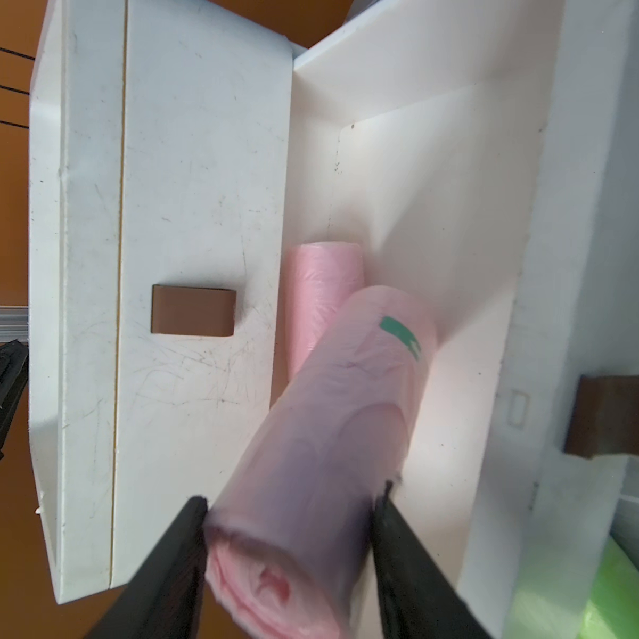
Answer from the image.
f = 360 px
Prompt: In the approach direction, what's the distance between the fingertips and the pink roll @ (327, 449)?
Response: Still 8 mm.

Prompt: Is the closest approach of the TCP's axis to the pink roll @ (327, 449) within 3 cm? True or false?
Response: true

